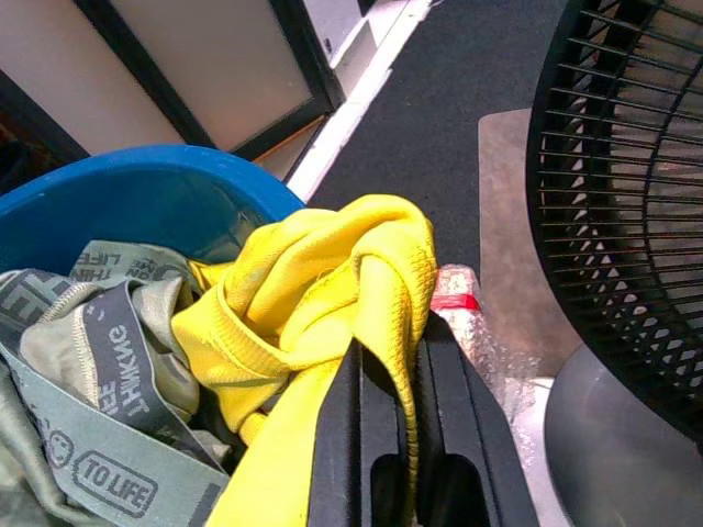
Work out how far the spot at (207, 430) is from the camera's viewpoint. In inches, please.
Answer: 8 in, roughly.
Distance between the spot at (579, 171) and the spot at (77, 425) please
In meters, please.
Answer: About 0.24 m.
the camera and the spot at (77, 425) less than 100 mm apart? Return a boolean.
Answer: false
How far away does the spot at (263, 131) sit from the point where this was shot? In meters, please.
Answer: It's 1.06 m away.
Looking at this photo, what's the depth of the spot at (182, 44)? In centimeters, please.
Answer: Approximately 89 cm.
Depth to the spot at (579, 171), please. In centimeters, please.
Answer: I'd say 20 cm.
